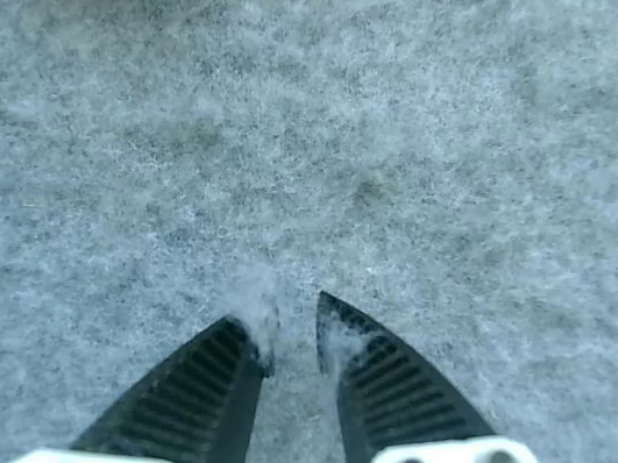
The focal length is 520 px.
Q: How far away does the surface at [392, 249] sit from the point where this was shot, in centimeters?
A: About 13.5 cm.
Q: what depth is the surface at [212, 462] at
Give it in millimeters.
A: About 81 mm.
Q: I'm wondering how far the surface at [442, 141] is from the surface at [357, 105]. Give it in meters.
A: About 0.024 m.
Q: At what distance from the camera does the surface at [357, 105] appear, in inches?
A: About 5.4 in.
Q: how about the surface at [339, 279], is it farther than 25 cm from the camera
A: Nope.
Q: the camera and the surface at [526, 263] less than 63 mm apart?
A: Nope.
